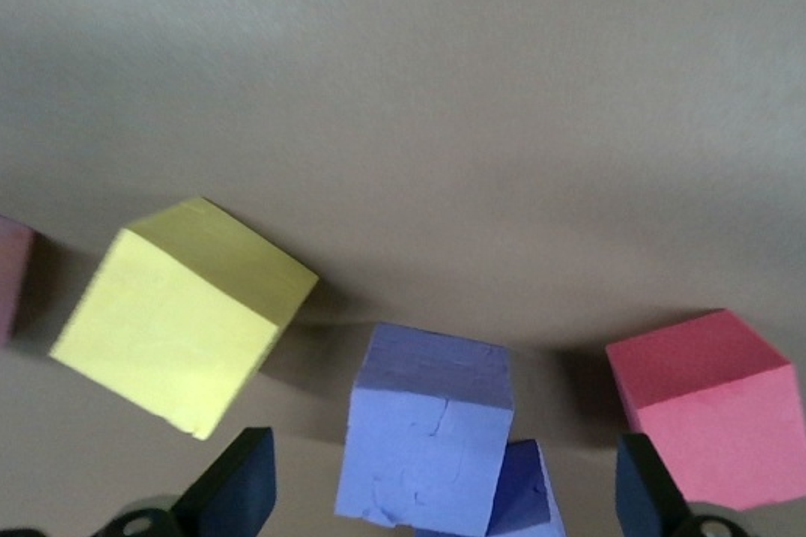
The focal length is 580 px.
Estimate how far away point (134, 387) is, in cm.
21.7
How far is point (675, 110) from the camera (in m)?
0.250
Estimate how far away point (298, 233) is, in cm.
26.3
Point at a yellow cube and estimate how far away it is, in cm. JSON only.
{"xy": [181, 315], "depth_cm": 21.0}
